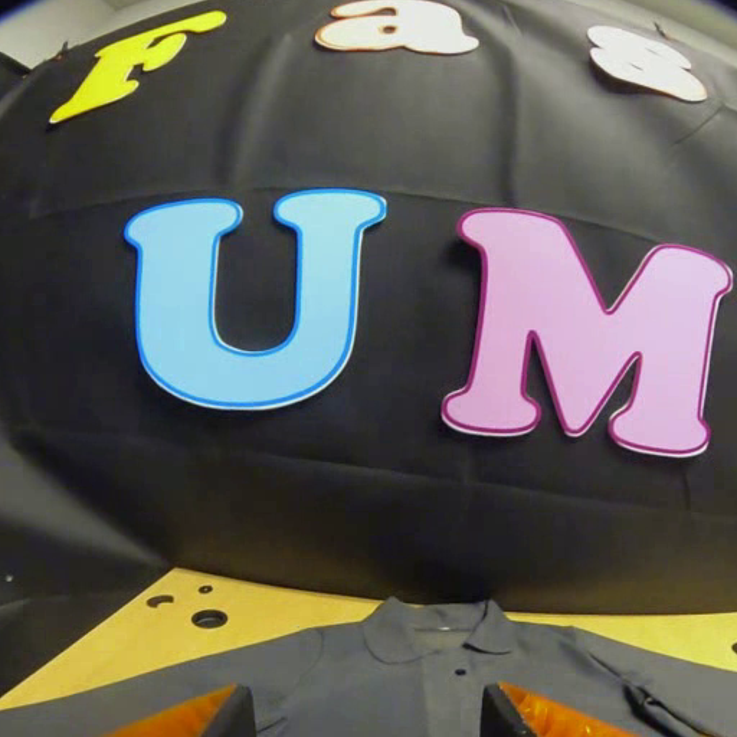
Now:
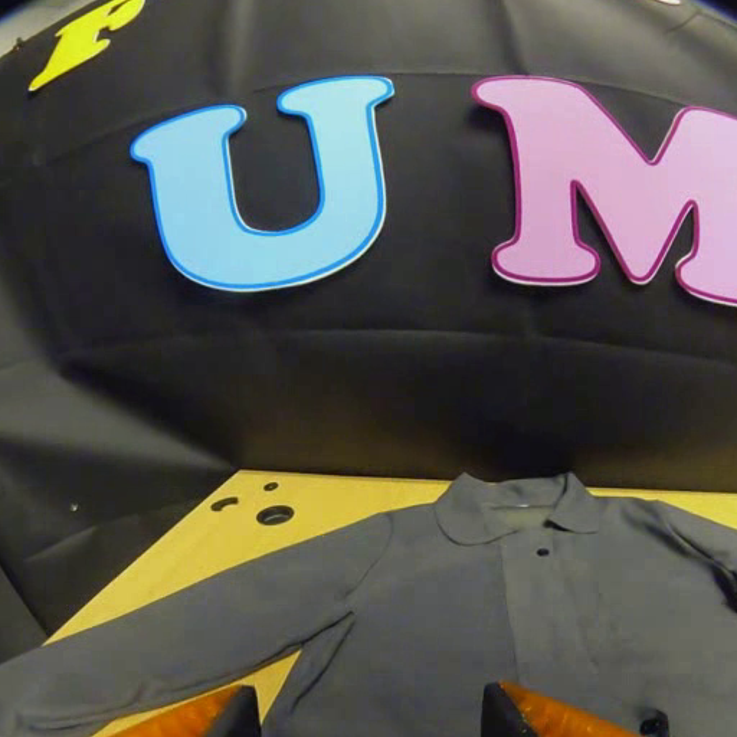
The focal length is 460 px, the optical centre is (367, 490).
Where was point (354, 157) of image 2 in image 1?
[334, 284]
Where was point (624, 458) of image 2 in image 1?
[540, 588]
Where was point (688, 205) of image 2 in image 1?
[633, 356]
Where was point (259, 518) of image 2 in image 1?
[194, 620]
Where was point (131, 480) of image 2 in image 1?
[67, 560]
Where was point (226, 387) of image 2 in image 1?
[174, 490]
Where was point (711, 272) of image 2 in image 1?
[642, 424]
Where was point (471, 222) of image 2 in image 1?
[430, 365]
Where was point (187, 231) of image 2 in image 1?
[162, 333]
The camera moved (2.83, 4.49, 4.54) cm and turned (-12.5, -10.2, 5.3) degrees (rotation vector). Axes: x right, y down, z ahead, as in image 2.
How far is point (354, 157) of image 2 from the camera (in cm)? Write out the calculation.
In image 1: (334, 284)
Lens distortion: too large to triangulate
Depth by eye ≈ 38.3 cm
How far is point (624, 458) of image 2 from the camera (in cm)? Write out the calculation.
In image 1: (540, 588)
Lens distortion: too large to triangulate
Depth by eye ≈ 55.7 cm
